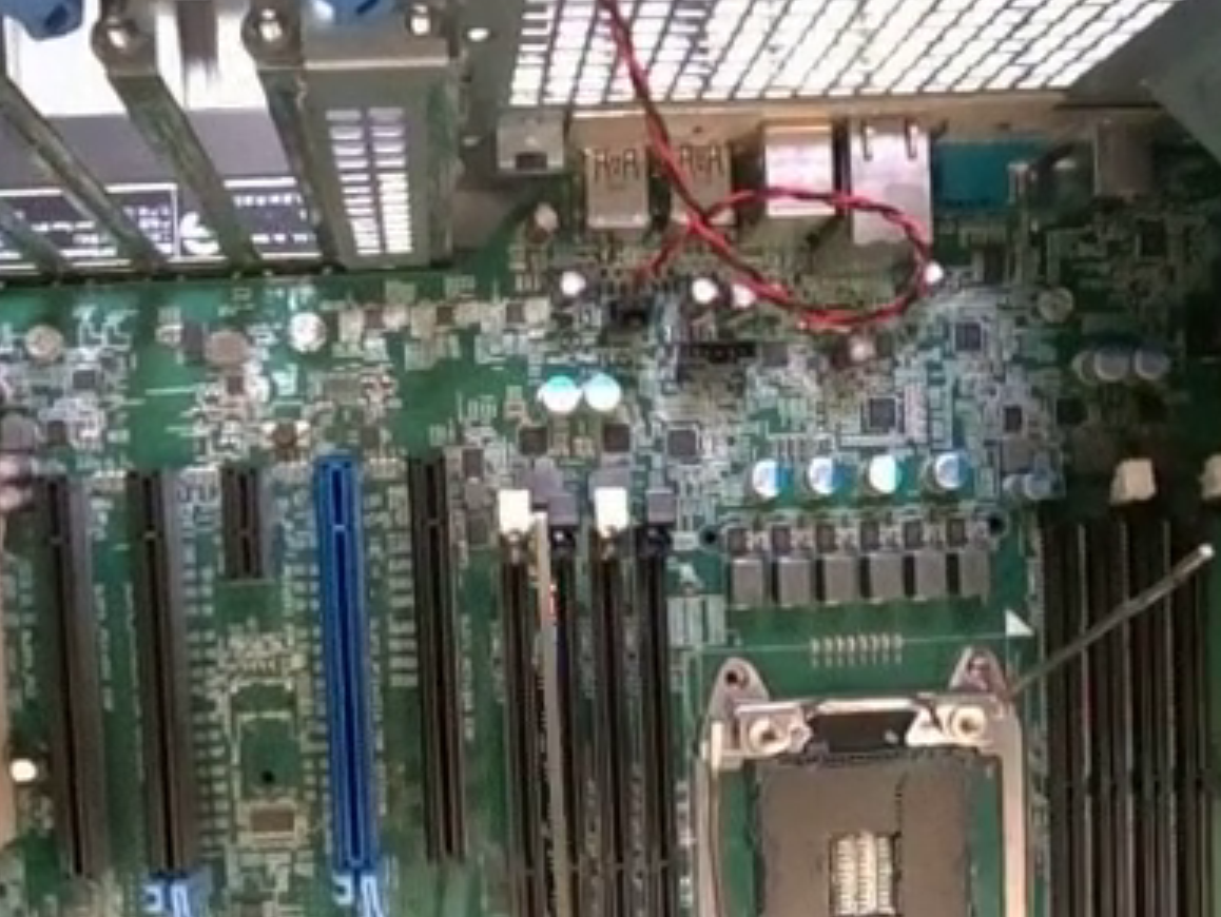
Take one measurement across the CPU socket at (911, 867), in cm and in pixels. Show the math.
Actual size ≈ 7.9 cm
Endpoints: (697, 867), (1029, 867)
Size in pixels = 1029 - 697 = 332 px
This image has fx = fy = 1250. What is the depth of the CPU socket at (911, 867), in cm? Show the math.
Depth = focal length · actual size / size in pixels = 1250 · 7.9 / 332 = 29.7 cm
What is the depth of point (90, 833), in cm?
27.6
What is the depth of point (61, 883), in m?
0.286
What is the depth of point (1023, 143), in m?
0.271
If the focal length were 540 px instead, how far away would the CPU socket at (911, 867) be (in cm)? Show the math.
Depth = focal length · actual size / size in pixels = 540 · 7.9 / 332 = 12.8 cm
